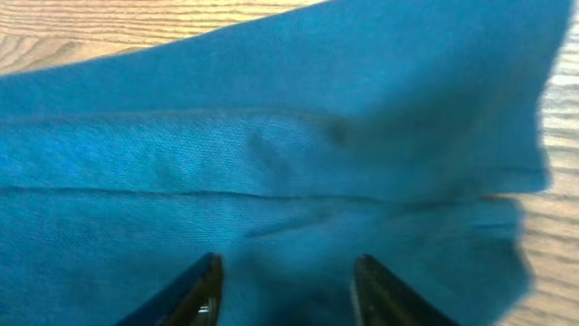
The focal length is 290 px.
> Find the blue cloth and give the pixel. If something is missing from the image, reply 'missing'.
(x=270, y=136)
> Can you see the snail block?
No.
